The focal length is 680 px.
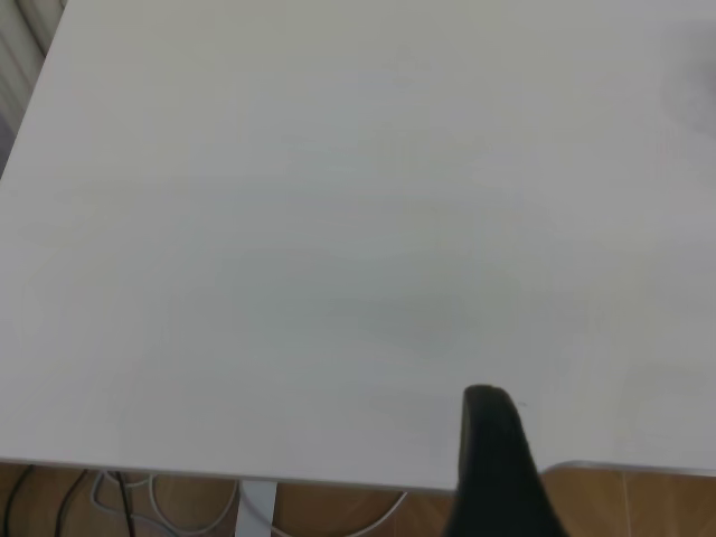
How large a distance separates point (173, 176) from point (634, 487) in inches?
49.81

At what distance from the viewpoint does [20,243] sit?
0.53 m

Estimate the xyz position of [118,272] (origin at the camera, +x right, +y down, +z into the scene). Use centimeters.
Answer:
(-18.5, -0.3, 51.7)

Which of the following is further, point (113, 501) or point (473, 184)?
point (113, 501)

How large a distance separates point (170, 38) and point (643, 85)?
1.368 ft

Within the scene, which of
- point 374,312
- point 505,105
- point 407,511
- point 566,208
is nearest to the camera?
point 374,312

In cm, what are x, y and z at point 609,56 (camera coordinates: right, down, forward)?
(21.4, -19.4, 60.9)

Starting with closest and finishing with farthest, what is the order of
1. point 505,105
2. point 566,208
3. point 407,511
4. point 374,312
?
1. point 374,312
2. point 566,208
3. point 505,105
4. point 407,511

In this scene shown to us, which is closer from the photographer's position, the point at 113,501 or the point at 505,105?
the point at 505,105

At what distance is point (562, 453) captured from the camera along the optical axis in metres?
0.46

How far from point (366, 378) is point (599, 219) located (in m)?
0.22

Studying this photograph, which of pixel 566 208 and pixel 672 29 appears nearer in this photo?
pixel 566 208

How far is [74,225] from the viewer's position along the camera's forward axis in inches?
21.05

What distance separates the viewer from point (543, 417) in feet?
1.53

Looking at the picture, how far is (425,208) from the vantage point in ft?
1.77

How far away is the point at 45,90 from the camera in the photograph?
595 millimetres

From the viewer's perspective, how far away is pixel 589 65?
0.60 meters

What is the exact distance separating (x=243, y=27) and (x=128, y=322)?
0.30 metres

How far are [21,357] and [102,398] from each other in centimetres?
6.8

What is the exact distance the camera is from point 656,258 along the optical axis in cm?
52.0

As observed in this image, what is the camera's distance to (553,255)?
52.2 centimetres

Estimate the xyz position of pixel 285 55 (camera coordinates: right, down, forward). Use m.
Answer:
(-0.071, -0.197, 0.611)

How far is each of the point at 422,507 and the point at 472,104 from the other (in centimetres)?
108.3
